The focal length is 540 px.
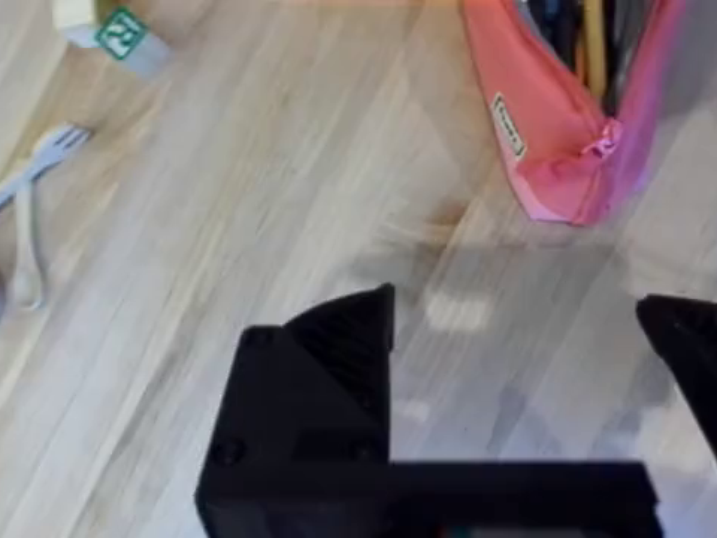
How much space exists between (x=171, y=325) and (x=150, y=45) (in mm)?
191

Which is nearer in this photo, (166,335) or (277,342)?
(277,342)

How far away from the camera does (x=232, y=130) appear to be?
0.388 m

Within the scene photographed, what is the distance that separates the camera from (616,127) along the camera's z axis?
244 mm

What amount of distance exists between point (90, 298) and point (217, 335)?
3.97 inches

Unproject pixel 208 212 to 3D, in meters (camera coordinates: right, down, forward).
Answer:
(-0.104, -0.039, 0.388)

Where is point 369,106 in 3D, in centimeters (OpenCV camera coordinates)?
(0.8, -10.9, 36.8)

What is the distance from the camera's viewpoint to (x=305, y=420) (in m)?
0.133

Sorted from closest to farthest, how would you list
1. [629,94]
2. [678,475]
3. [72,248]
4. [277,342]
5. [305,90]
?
[277,342] → [629,94] → [678,475] → [305,90] → [72,248]

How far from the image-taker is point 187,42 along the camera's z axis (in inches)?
15.79

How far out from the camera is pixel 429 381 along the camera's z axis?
0.345 meters

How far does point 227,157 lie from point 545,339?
0.247m

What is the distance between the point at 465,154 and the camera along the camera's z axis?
1.151ft

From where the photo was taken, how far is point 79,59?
420 millimetres

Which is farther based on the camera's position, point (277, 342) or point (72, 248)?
point (72, 248)

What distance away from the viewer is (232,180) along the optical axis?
1.265ft

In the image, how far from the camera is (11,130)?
1.404ft

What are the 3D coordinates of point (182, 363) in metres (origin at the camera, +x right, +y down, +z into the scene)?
(-0.120, 0.066, 0.384)

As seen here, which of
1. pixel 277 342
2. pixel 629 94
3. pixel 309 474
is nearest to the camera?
pixel 309 474

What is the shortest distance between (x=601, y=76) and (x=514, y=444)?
221 millimetres

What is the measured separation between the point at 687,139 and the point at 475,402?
208 mm

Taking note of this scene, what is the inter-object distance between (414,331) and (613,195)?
14.4 centimetres

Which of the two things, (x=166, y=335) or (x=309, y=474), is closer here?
(x=309, y=474)
